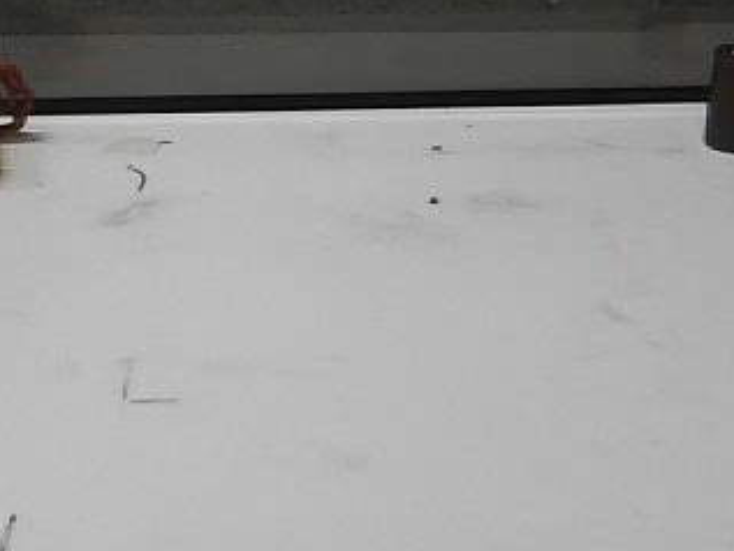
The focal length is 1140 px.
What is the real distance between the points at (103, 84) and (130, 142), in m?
0.06
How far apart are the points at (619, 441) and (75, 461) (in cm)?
18.0
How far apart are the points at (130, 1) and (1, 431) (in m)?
0.30
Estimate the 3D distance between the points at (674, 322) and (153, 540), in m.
0.22
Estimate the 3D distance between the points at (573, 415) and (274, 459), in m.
0.10
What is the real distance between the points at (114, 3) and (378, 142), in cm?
16.4
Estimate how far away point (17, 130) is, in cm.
62.0
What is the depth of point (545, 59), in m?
0.66
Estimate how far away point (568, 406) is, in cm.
39.7
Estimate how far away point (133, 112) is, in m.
0.66
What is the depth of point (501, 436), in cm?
38.3
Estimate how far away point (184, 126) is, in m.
0.64
